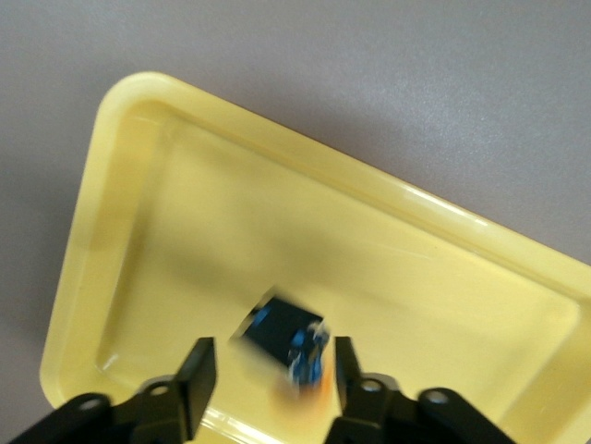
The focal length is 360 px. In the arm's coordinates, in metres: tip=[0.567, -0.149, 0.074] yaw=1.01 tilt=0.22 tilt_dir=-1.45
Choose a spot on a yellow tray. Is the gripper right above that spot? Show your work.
Yellow tray: at (210, 205)
Going straight down, the gripper lands at: (291, 307)
Gap right in the image ≈ -0.060 m
Gap up in the image ≈ 0.052 m
Image right, in the arm's axes = (cos(yaw), sin(yaw)) = (cos(1.01), sin(1.01)) = (0.532, 0.847)
Image up, in the arm's axes = (-sin(yaw), cos(yaw)) = (-0.847, 0.532)
Move = gap right × image right + gap up × image up = -0.060 × (0.532, 0.847) + 0.052 × (-0.847, 0.532) = (-0.076, -0.023) m
New position = tip + move = (0.567, -0.149) + (-0.076, -0.023) = (0.491, -0.172) m
Distance to move = √((-0.076)² + (-0.023)²) = 0.079 m
Lined up (within 0.02 m)? 0.079 ≥ 0.02, so no
